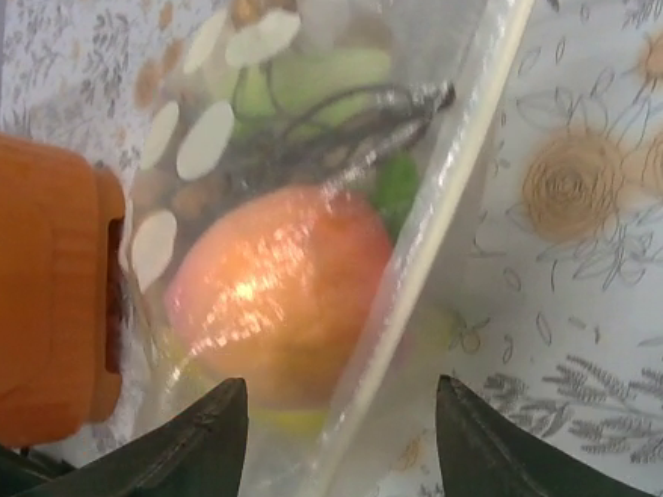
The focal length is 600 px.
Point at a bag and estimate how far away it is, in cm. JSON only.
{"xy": [307, 192], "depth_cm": 17.3}
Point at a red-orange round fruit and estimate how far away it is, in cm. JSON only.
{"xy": [271, 295], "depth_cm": 16.5}
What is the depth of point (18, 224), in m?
0.421
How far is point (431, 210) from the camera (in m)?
0.157
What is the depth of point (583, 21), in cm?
23.0
